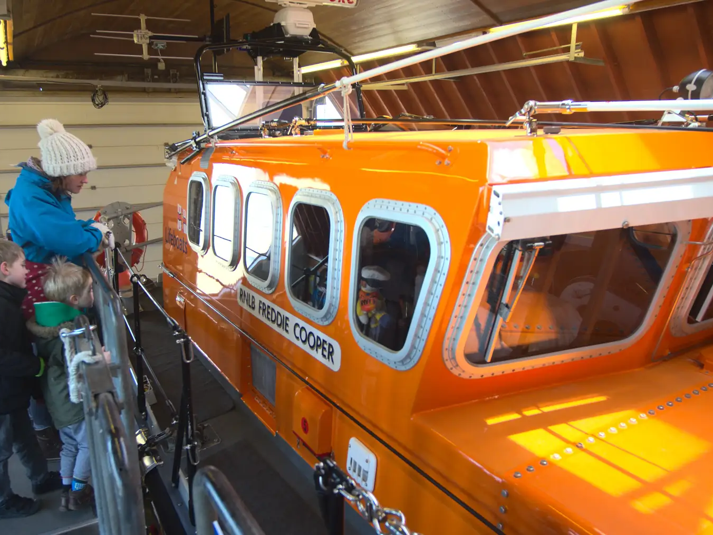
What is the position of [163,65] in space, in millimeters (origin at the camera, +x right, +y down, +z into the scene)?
(-3264, -3402, 8463)

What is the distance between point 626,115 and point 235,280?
4.83m

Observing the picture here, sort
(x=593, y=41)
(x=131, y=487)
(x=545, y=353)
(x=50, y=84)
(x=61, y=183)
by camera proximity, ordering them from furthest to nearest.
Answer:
(x=50, y=84), (x=593, y=41), (x=61, y=183), (x=545, y=353), (x=131, y=487)

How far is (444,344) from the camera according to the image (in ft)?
6.44

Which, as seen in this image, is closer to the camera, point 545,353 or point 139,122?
point 545,353

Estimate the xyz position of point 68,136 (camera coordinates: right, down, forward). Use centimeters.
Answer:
(-157, -71, 272)

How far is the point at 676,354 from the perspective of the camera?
2.72 m

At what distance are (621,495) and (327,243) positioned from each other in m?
1.82

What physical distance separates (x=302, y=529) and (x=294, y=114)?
144 inches

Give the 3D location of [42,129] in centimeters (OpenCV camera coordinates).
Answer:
(-176, -77, 279)

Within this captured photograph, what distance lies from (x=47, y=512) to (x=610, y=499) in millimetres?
2642

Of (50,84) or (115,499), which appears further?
(50,84)

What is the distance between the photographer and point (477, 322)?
207 centimetres

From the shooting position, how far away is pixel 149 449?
9.62 feet

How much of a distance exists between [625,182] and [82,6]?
7132 millimetres

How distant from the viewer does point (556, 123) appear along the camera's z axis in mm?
2284

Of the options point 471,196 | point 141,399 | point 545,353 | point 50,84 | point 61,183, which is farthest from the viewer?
point 50,84

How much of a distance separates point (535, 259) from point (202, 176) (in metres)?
3.02

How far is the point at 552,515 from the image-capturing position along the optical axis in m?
1.55

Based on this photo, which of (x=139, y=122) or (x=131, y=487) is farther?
(x=139, y=122)

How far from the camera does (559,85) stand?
5.99 metres

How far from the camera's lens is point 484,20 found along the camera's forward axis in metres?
5.67

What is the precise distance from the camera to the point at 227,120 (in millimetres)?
4767
